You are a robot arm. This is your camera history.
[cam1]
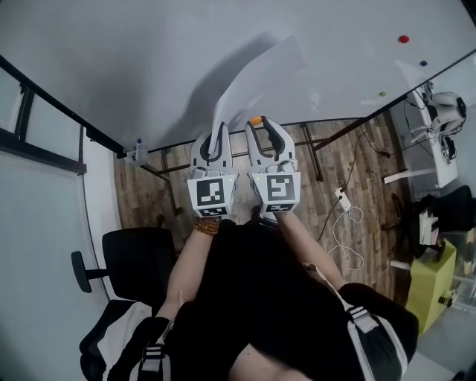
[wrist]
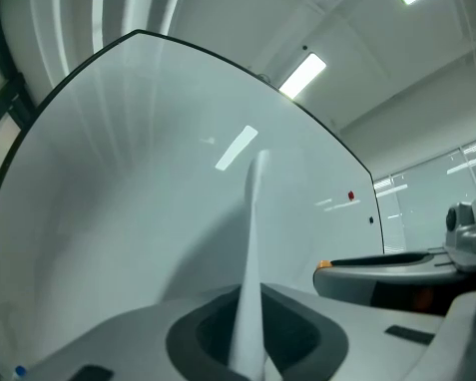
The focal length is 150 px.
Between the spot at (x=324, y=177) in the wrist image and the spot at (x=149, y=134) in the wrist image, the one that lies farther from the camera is the spot at (x=324, y=177) in the wrist image.
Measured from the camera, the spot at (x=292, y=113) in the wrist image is 43.6cm away.
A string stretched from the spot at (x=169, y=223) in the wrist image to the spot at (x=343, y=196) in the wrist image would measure 47.9cm.
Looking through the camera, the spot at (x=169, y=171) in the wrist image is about 20.2cm away.
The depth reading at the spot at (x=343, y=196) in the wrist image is 41.2cm.
